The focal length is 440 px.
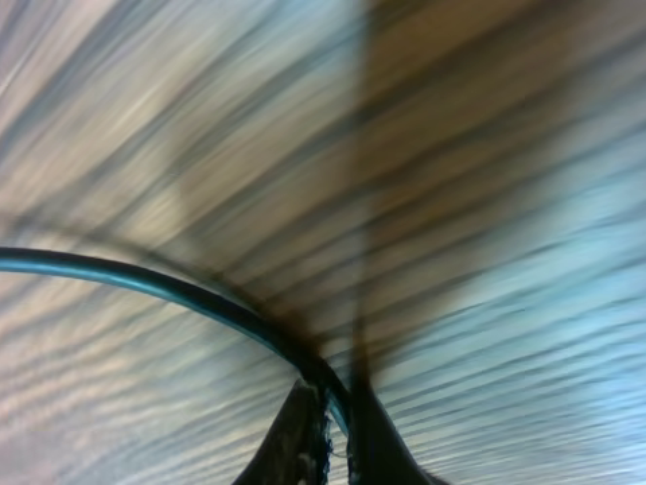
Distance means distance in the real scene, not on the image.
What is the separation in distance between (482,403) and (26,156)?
9.2 centimetres

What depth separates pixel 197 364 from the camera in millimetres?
96

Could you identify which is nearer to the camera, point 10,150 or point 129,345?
point 10,150

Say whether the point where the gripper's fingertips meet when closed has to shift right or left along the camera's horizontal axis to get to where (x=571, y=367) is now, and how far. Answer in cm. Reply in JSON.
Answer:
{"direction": "right", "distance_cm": 3.9}

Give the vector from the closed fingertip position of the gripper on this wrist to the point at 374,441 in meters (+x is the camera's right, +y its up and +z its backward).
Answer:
(0.002, 0.004, 0.029)

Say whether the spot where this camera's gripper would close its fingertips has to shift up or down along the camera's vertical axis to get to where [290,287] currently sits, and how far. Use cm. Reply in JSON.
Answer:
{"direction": "up", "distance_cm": 2.7}

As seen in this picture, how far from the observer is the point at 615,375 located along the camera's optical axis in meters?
0.075

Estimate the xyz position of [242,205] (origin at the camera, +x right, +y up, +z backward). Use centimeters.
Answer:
(-1.2, 0.6, -6.7)

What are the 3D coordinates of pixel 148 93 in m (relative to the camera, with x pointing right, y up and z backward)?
(-0.023, 0.019, -0.058)

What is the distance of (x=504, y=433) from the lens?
0.092m

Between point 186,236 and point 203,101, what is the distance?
24 mm

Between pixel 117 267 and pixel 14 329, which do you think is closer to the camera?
pixel 117 267

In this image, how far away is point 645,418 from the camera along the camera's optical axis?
0.265ft

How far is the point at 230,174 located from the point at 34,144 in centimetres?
3.0

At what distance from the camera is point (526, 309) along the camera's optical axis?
69 millimetres

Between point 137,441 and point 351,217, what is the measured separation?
0.338ft

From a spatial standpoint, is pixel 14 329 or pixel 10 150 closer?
pixel 10 150

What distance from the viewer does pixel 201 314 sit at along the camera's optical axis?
85 mm

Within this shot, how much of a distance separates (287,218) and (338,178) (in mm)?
11

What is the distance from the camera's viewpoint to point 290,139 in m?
0.058

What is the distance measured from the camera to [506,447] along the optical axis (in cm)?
9.6

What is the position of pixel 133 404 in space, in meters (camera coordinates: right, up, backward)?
(-0.048, -0.041, -0.113)

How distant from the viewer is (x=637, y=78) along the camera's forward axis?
0.045 m

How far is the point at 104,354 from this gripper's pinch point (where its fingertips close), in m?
0.056

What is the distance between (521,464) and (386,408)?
37 mm
